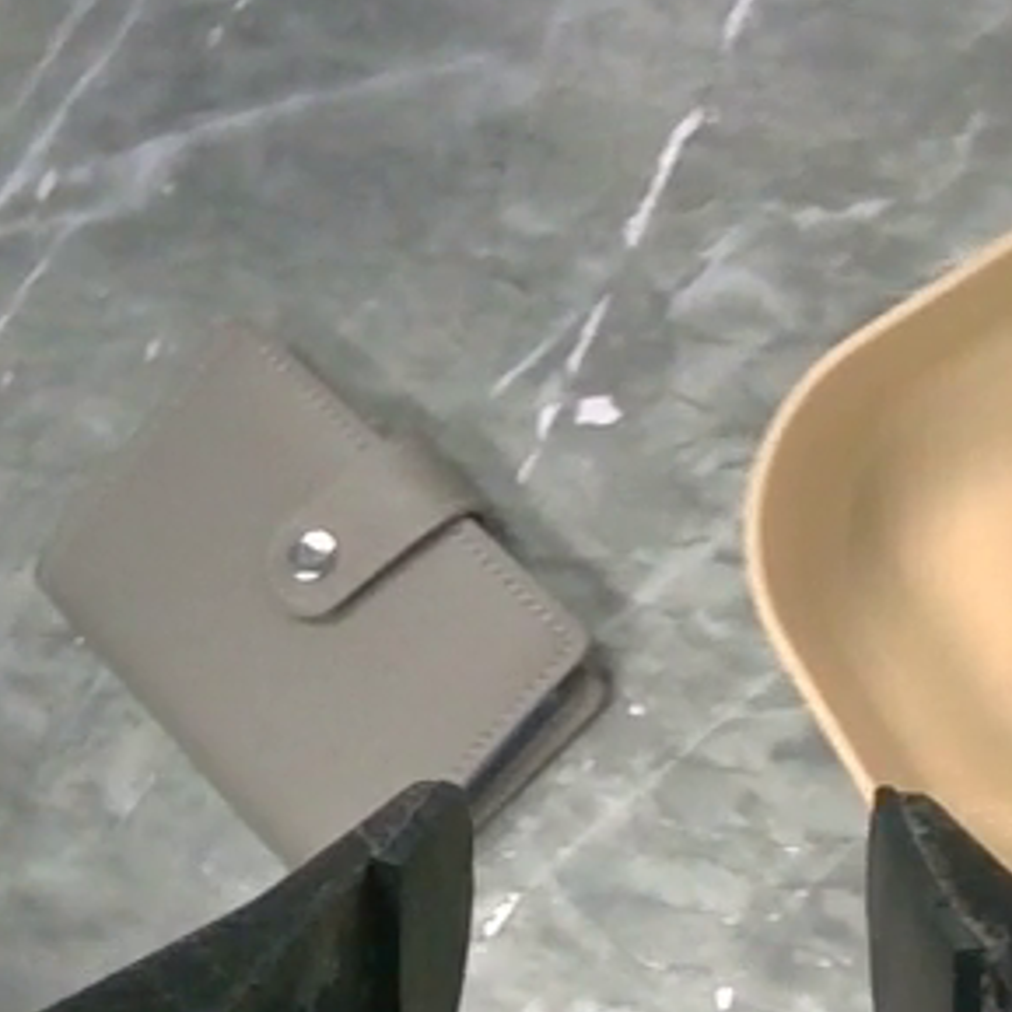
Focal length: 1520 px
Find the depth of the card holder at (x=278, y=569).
30.0 centimetres
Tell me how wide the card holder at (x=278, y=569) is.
10.9 centimetres
